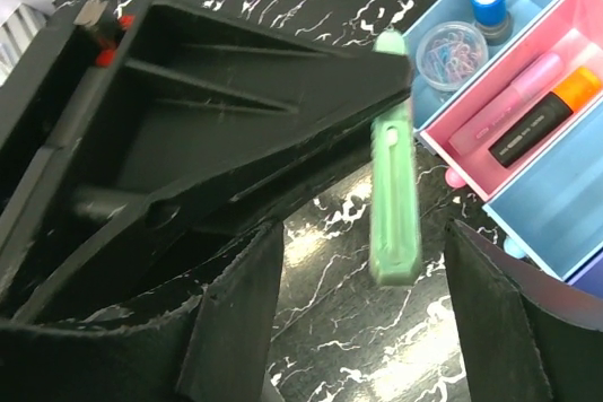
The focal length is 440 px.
| forward gap from the fingertips along the approach axis to the blue-capped bottle | 25.7 cm |
| lateral move to align with the pink bin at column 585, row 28 | Right by 19.1 cm |
| the blue-capped bottle left/right of gripper | Right |
